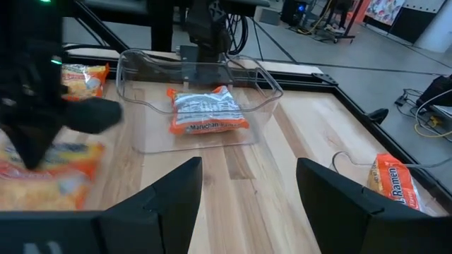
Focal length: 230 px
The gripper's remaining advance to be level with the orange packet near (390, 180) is 4.1 in.
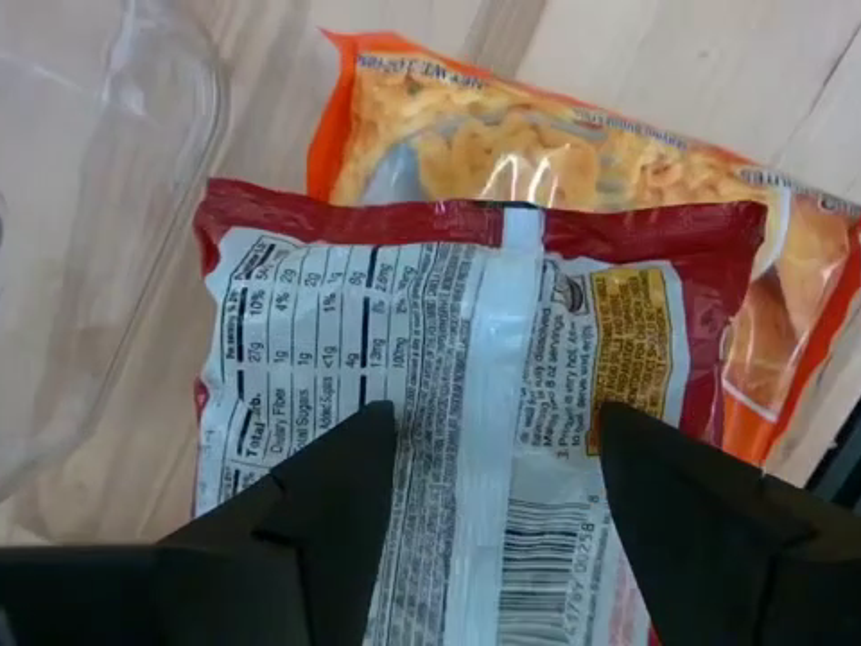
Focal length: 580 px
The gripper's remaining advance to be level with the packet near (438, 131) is 2.0 in.
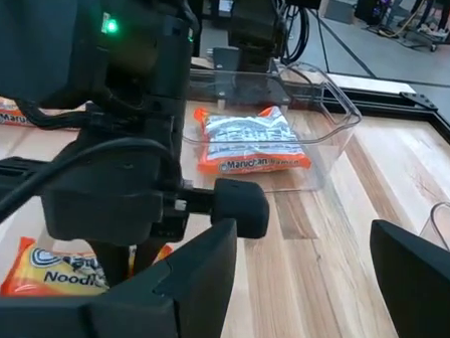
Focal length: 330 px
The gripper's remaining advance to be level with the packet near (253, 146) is 9.7 in.
